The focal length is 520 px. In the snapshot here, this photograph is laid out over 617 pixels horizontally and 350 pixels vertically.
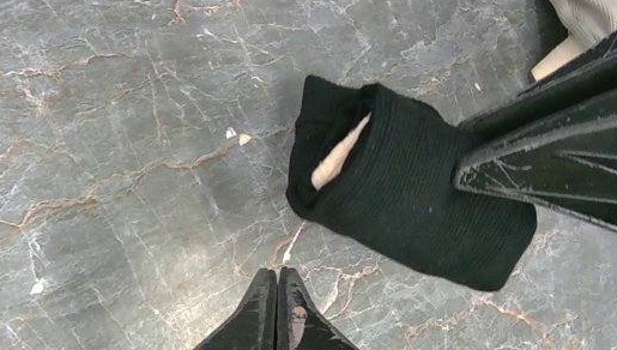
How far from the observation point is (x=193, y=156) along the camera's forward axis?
235 millimetres

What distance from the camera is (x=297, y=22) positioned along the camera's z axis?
27.2cm

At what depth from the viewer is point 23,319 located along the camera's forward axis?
0.192 metres

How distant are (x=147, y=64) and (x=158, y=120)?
25 mm

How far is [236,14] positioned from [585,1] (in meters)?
0.226

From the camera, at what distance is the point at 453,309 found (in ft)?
0.979

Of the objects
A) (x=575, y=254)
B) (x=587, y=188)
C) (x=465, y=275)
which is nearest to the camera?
(x=587, y=188)

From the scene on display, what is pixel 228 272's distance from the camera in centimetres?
23.5

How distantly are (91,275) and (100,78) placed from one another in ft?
0.273

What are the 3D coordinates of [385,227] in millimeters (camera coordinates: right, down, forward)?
(28, 19, 190)

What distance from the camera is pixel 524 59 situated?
355mm

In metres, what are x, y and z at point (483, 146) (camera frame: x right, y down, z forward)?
(0.063, -0.010, 0.190)

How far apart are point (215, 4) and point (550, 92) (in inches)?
6.02

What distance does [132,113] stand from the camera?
22.4 cm

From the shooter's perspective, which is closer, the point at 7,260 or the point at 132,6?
the point at 7,260

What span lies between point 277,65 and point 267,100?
0.75 inches

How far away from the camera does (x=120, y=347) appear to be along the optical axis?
0.683 ft

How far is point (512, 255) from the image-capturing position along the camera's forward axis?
0.204 m

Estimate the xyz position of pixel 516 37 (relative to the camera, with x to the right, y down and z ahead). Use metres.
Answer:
(0.136, -0.089, 0.354)

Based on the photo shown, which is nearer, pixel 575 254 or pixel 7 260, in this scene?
pixel 7 260

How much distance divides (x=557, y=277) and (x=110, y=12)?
311 mm

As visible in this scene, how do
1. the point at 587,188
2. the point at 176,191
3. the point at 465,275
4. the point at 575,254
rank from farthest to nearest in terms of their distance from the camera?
the point at 575,254, the point at 176,191, the point at 465,275, the point at 587,188

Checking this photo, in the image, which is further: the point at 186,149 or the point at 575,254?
the point at 575,254
